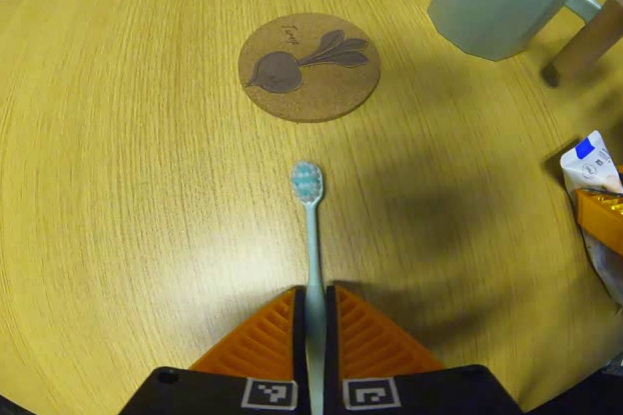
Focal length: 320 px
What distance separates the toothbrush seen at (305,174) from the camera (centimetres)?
14.4
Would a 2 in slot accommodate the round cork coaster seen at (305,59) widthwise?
no
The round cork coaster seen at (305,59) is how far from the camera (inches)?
6.5
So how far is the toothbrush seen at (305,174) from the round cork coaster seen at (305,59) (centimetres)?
7.3
